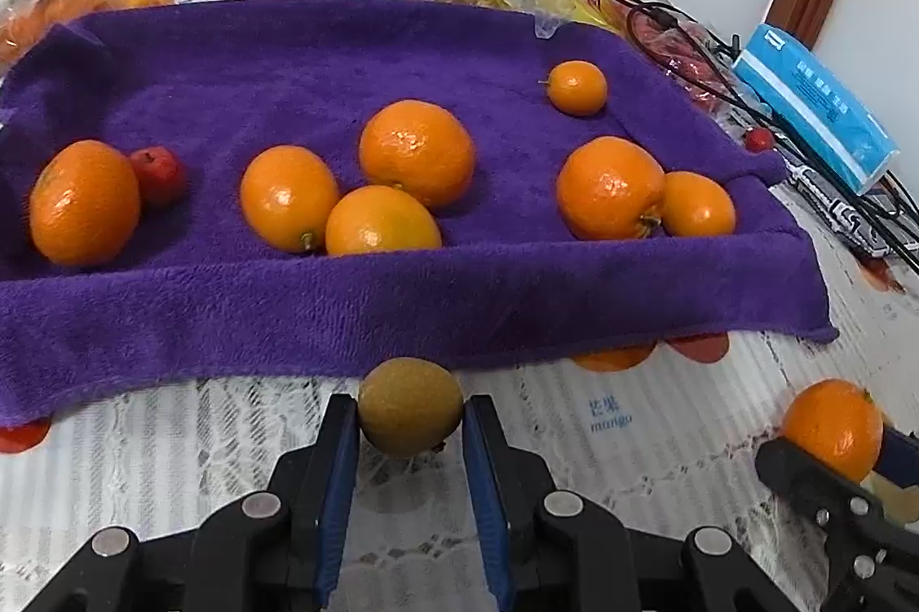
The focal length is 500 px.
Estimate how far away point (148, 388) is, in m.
0.130
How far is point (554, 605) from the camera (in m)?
0.064
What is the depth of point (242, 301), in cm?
11.7
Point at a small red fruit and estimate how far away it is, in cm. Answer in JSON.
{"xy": [158, 173], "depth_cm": 15.8}
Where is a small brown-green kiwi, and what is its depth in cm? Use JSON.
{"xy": [409, 407], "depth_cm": 11.0}
